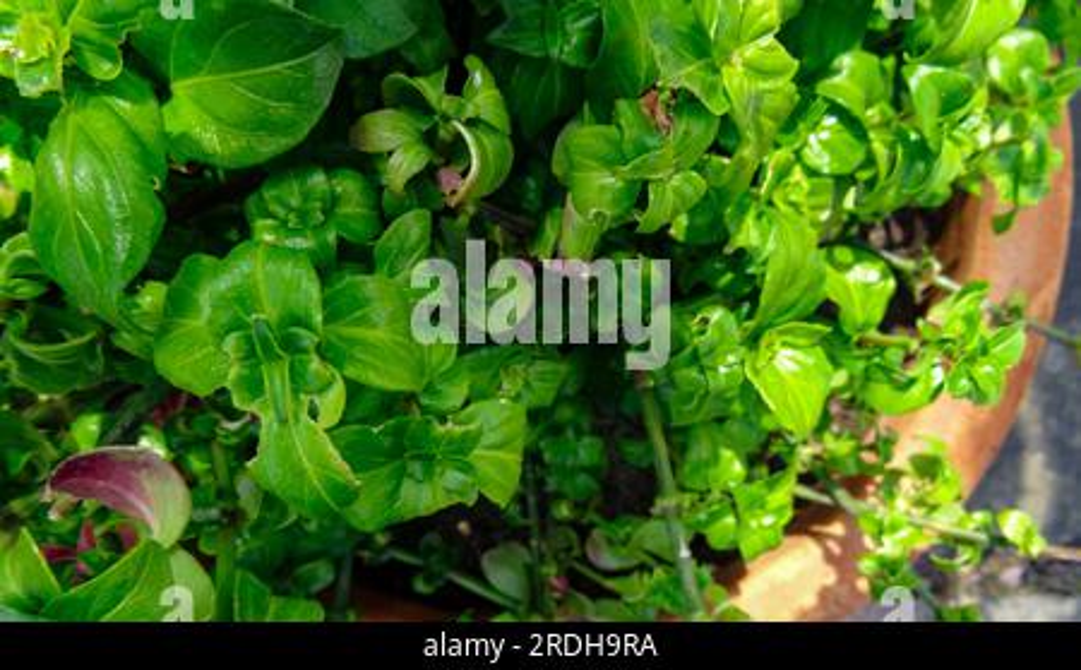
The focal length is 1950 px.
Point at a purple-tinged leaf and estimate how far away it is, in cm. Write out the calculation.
Position in the image: (130, 488)
Edge pixels: (63, 462), (190, 512)
Size in pixels = √((190 - 63)² + (512 - 462)²) = 136 px
Actual size ≈ 3.6 cm
Distance = focal length × actual size / size in pixels = 1950 × 3.6 / 136 = 51.6 cm
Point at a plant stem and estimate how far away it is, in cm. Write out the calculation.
Position in the image: (669, 495)
Edge pixels: (642, 373), (695, 613)
Size in pixels = √((695 - 642)² + (613 - 373)²) = 246 px
Actual size ≈ 7.6 cm
Distance = focal length × actual size / size in pixels = 1950 × 7.6 / 246 = 60.2 cm
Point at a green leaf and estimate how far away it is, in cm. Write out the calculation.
Position in the image: (99, 190)
Edge pixels: (82, 306), (118, 78)
Size in pixels = √((118 - 82)² + (306 - 78)²) = 231 px
Actual size ≈ 5.3 cm
Distance = focal length × actual size / size in pixels = 1950 × 5.3 / 231 = 44.7 cm
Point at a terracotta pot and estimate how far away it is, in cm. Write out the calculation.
Position in the image: (950, 421)
Edge pixels: (363, 618), (1070, 224)
Size in pixels = √((1070 - 363)² + (618 - 224)²) = 809 px
Actual size ≈ 28.8 cm
Distance = focal length × actual size / size in pixels = 1950 × 28.8 / 809 = 69.4 cm
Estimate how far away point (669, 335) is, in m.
0.54
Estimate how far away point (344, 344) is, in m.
0.47
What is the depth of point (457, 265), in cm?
52.3
